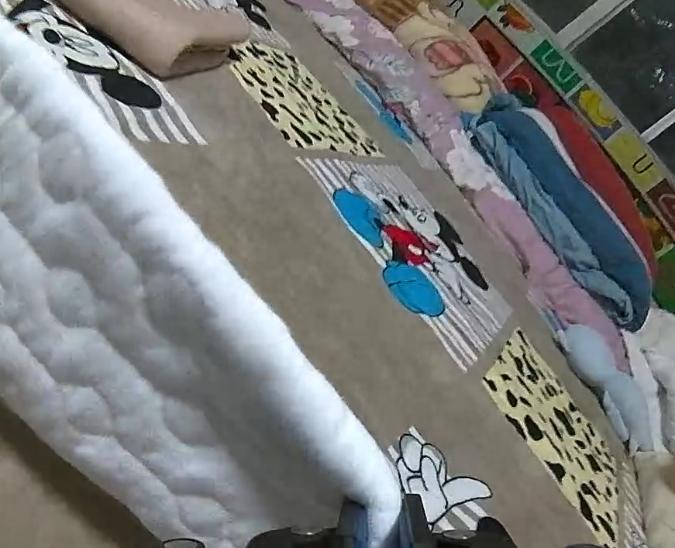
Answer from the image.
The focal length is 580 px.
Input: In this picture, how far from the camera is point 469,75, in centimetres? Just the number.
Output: 129.9
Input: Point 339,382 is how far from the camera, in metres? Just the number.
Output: 0.416
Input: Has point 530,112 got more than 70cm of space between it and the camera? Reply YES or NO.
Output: YES
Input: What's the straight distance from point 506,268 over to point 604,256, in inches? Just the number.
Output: 11.3
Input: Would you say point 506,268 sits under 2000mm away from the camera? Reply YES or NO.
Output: YES
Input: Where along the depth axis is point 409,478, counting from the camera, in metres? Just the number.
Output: 0.392
